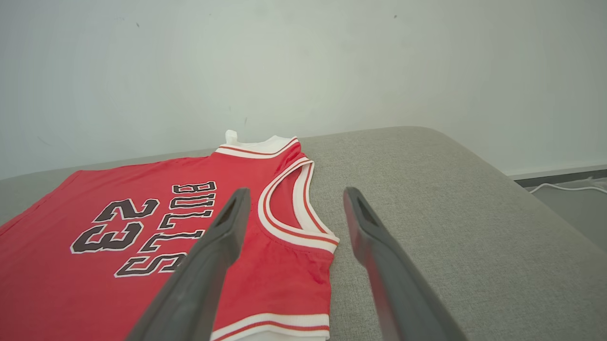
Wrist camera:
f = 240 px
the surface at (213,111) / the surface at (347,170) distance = 40 centimeters.
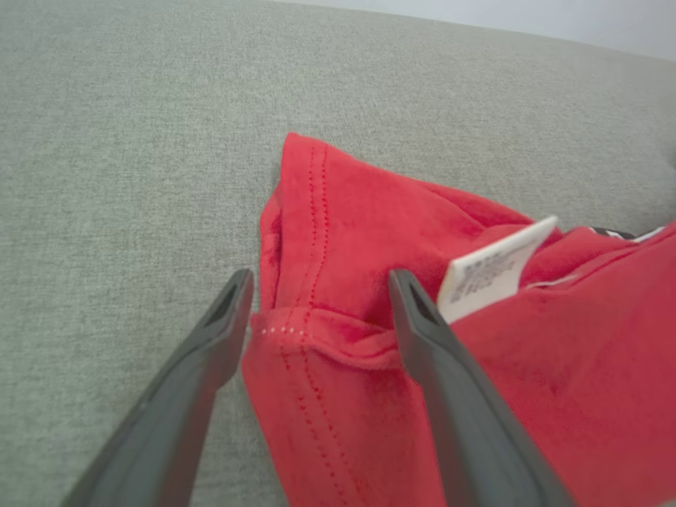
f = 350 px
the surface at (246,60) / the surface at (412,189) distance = 13 centimeters.
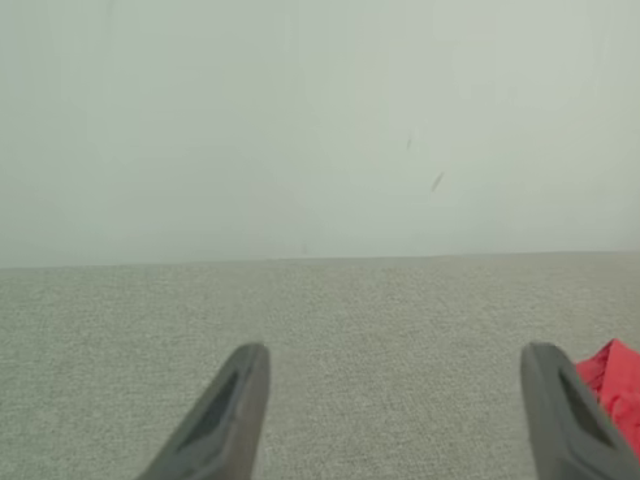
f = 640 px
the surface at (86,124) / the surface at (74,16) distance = 7 centimeters.
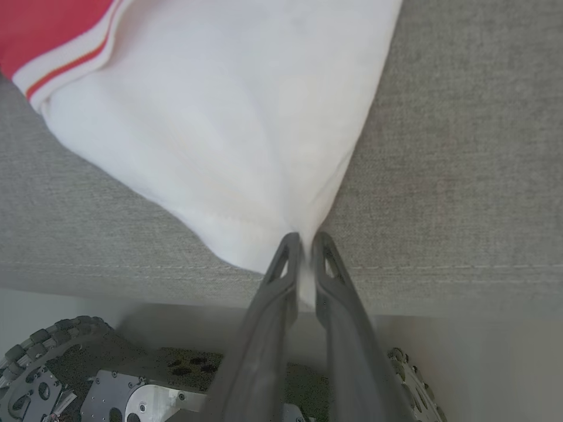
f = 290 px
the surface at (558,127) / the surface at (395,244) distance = 6 centimeters.
